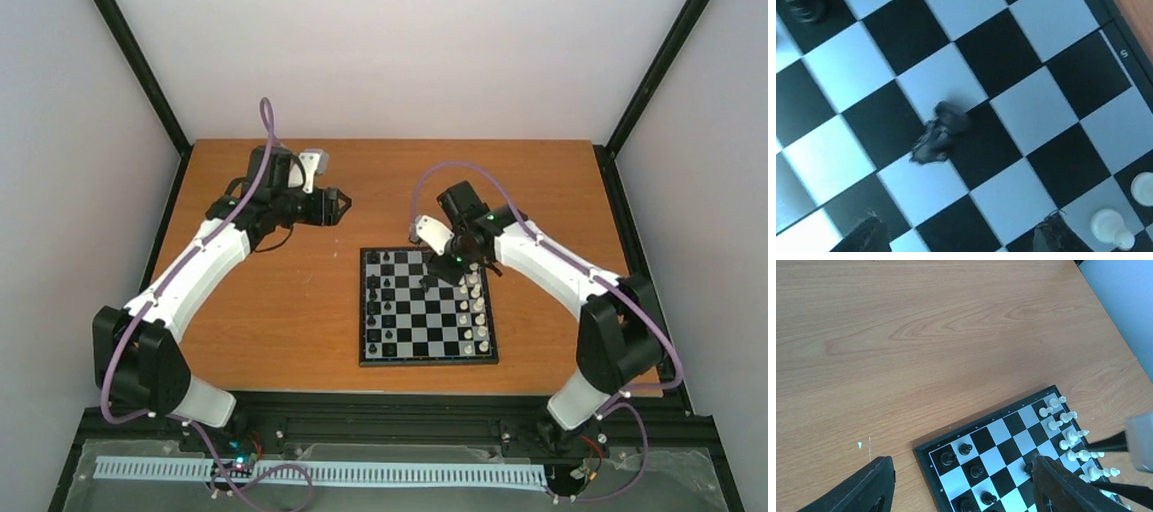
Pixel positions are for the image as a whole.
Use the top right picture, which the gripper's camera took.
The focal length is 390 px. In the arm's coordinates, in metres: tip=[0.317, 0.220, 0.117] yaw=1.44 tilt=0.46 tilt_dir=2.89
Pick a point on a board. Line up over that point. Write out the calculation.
Board: pixel (1035, 11)
Where the gripper would land: (951, 171)
Offset right in the picture ≈ 0.040 m
Offset up in the picture ≈ 0.076 m
Picture right, in the arm's axes = (cos(yaw), sin(yaw)) = (cos(1.44), sin(1.44)) = (0.130, 0.991)
Picture up, in the arm's axes = (-sin(yaw), cos(yaw)) = (-0.991, 0.130)
Move = offset right × picture right + offset up × picture up = 0.040 × (0.130, 0.991) + 0.076 × (-0.991, 0.130) = (-0.070, 0.050) m
Goal = tip + move = (0.317, 0.220) + (-0.070, 0.050) = (0.247, 0.270) m
Distance to move = √((-0.070)² + 0.050²) = 0.086 m
Lined up already (within 0.02 m)? 0.086 ≥ 0.02, so no
